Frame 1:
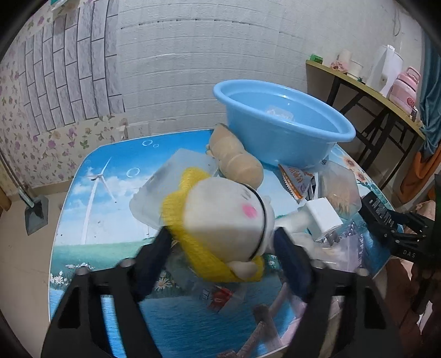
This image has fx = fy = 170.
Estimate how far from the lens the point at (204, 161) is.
0.206 m
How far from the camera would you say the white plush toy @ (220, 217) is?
0.100 m
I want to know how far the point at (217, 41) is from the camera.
0.507 m
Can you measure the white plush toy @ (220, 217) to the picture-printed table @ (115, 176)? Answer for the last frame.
0.200 m
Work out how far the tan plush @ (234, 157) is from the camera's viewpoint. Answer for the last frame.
0.198 m
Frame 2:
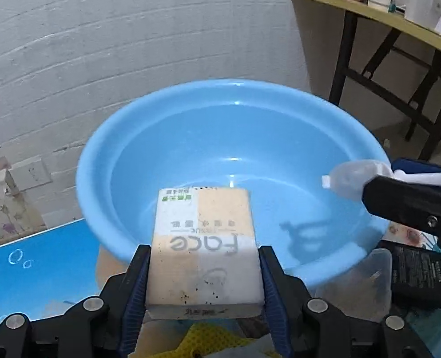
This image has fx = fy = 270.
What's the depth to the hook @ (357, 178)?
0.125 m
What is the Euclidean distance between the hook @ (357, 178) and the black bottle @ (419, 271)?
0.159 m
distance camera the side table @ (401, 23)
0.389 m
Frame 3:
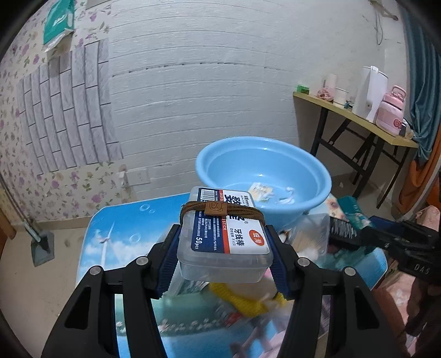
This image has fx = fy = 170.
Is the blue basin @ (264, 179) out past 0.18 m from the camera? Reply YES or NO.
YES
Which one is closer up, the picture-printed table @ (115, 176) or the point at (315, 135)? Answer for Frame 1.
the point at (315, 135)
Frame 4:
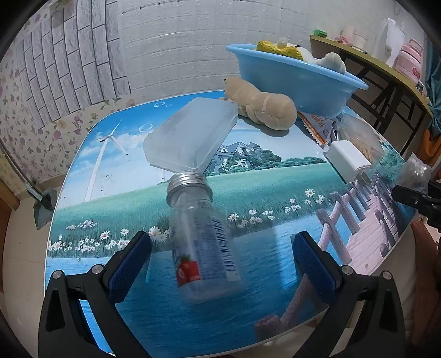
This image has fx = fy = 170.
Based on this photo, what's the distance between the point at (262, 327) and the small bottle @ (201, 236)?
0.071 m
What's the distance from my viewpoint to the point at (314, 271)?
0.072 m
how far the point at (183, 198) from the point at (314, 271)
0.088 m
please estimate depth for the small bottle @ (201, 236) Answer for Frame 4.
0.085 m
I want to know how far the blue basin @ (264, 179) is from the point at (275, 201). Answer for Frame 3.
0.076 m
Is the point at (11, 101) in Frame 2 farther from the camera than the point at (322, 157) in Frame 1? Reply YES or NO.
YES
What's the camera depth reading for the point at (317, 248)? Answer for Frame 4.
0.080 m
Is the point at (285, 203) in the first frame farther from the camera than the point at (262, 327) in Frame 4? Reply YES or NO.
YES
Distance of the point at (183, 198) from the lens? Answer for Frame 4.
0.101 m
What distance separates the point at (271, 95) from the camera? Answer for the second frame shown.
0.297 m
